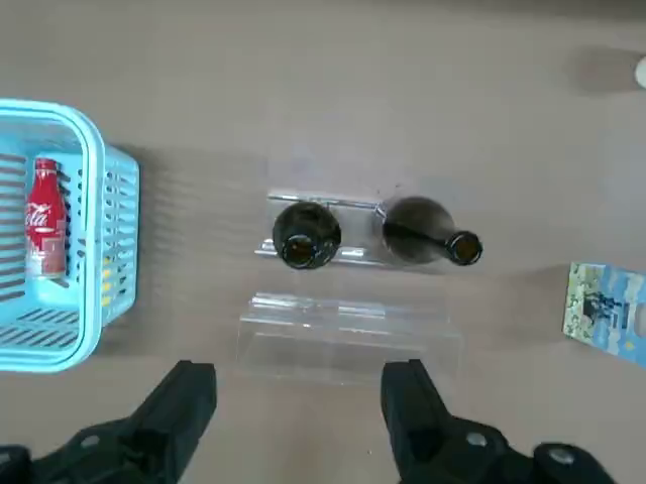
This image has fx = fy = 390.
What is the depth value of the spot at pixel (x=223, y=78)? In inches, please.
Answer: Depth: 24 in.
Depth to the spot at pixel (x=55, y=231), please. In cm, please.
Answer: The depth is 60 cm.
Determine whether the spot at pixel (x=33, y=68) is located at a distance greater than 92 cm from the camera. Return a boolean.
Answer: False
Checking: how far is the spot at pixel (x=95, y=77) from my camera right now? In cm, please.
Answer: Around 61 cm.
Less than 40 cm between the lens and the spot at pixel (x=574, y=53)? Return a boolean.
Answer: False
